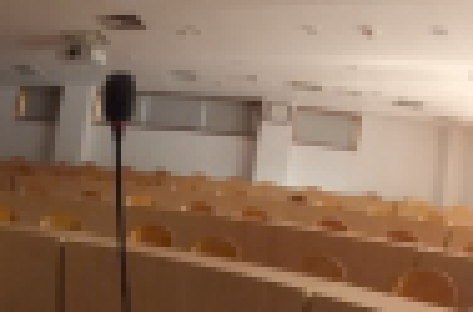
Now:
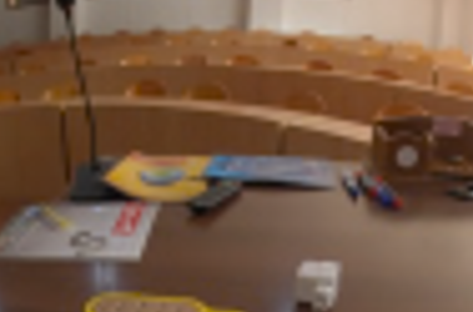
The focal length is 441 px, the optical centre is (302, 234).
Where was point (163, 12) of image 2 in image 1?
[168, 154]
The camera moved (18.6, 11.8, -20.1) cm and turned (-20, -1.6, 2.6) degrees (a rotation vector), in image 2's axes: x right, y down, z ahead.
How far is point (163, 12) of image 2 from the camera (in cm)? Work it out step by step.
Match in image 1: (168, 154)
Lens distortion: too large to triangulate
Depth ≈ 664.4 cm
